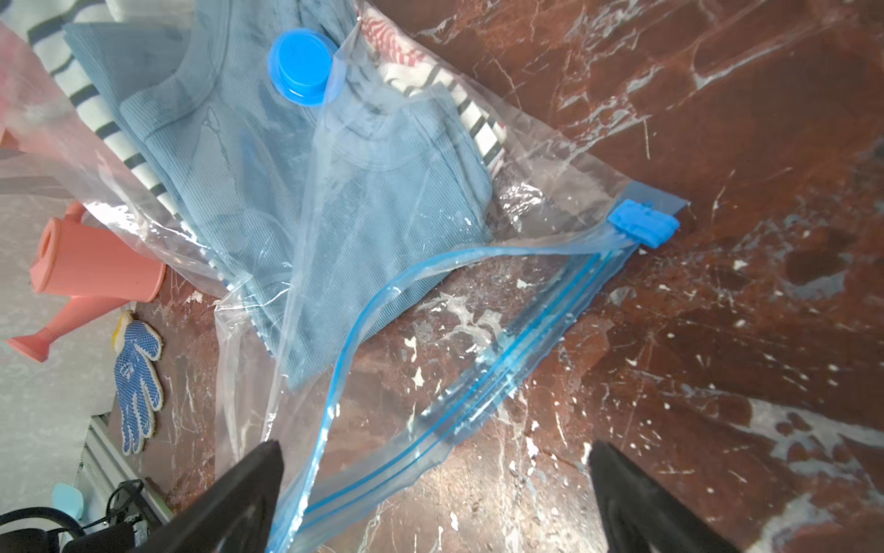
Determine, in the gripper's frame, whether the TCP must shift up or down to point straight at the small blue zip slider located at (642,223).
up
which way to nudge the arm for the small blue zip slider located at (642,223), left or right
right
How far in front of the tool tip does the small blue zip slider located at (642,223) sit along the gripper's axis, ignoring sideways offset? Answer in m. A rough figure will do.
0.09
